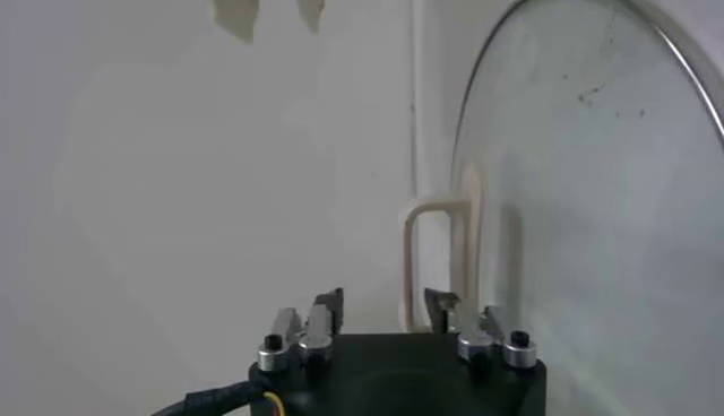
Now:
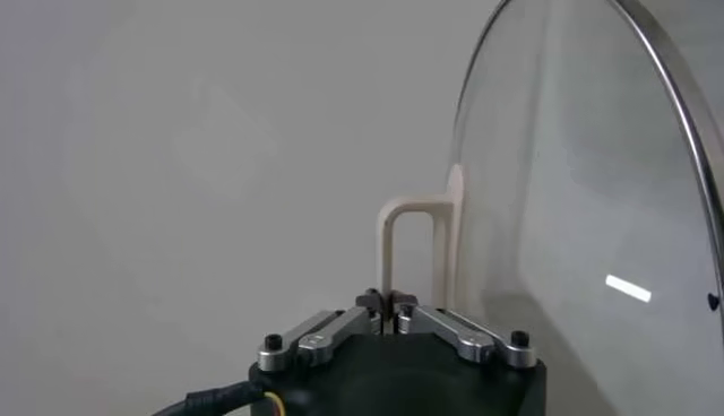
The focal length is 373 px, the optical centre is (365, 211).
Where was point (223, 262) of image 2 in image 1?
[140, 322]
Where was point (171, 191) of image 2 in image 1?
[81, 256]
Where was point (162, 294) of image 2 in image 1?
[77, 361]
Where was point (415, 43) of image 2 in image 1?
[305, 102]
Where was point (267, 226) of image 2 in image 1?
[181, 282]
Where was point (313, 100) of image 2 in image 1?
[216, 159]
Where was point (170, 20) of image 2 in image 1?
[70, 93]
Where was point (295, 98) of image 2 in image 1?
[199, 159]
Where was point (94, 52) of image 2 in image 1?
out of view
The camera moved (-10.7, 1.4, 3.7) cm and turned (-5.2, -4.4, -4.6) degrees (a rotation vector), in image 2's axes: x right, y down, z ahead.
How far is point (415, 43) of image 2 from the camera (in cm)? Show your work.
Match in image 1: (305, 102)
Lens distortion: small
Corrected for the turn = (305, 102) rotated by (5.2, 4.4, 4.6) degrees = (343, 62)
Parallax in x = 343 - 415 = -72 px
Pixels from centre = 343 - 365 = -22 px
Depth = (focal length * move right - pixels from centre * move ahead) / parallax = (373 * (-10.7) - (-22) * 3.7) / (-72) = (-3991.1 - (-81.4)) / (-72) = -3909.7 / (-72) = 54.3 cm
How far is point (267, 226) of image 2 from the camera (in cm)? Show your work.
Match in image 1: (181, 282)
Lens distortion: small
Corrected for the turn = (181, 282) rotated by (5.2, 4.4, 4.6) degrees = (214, 233)
Parallax in x = 214 - 267 = -53 px
Pixels from centre = 214 - 365 = -151 px
Depth = (focal length * move right - pixels from centre * move ahead) / parallax = (373 * (-10.7) - (-151) * 3.7) / (-53) = (-3991.1 - (-558.7)) / (-53) = -3432.4 / (-53) = 64.8 cm
